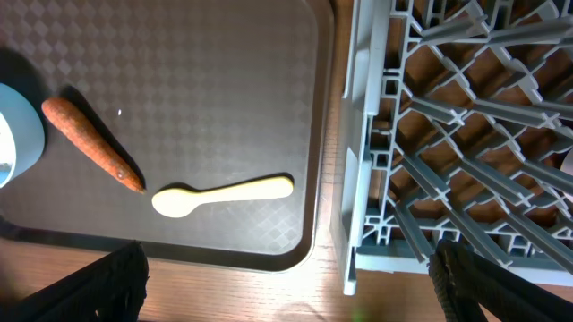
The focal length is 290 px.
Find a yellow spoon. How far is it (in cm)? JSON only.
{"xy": [175, 201], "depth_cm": 31.9}
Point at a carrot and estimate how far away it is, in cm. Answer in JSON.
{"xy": [63, 113], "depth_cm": 28.2}
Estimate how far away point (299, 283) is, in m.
0.343
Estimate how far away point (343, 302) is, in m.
0.345
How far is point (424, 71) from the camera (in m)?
0.257
